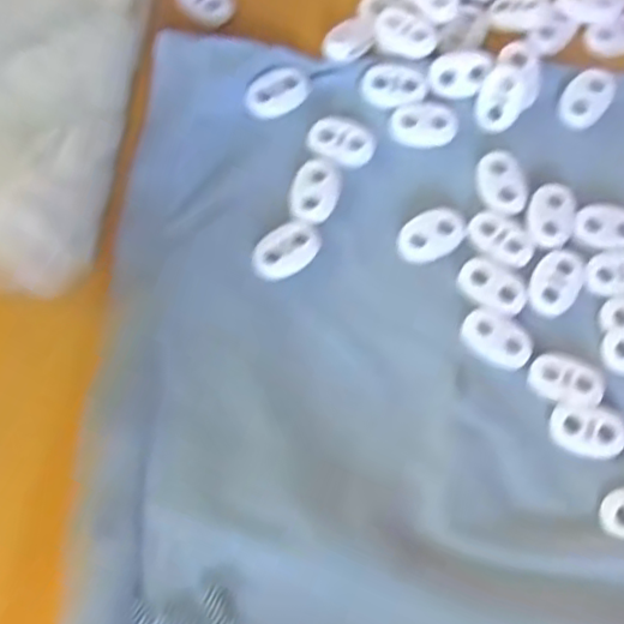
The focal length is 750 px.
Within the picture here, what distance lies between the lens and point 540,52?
258 mm

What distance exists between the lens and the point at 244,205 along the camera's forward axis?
0.246 m

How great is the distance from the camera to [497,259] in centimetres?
23.5

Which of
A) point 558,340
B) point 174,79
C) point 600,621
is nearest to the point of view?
point 600,621

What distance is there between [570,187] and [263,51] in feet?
0.374

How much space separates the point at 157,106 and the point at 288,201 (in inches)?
2.22

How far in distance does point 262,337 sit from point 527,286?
0.279 ft

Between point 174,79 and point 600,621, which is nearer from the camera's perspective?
point 600,621

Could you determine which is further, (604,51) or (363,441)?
(604,51)

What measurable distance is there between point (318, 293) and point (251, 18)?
4.30 inches

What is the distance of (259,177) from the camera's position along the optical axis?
0.249 m

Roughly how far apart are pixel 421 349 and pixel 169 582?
0.327ft

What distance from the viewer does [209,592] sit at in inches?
8.44

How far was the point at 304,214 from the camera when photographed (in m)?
0.243

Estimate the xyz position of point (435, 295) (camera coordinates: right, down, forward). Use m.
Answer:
(0.039, -0.005, 0.235)

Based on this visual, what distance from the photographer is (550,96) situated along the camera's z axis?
25.3 centimetres

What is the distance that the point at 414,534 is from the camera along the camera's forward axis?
213 millimetres

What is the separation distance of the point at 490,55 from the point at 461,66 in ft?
0.033

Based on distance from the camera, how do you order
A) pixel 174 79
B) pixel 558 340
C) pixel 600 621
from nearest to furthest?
pixel 600 621, pixel 558 340, pixel 174 79

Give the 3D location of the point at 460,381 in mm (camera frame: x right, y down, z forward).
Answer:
(45, 21, 226)

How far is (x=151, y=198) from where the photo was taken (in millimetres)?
249

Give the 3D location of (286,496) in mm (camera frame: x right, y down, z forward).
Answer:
(-7, 53, 217)
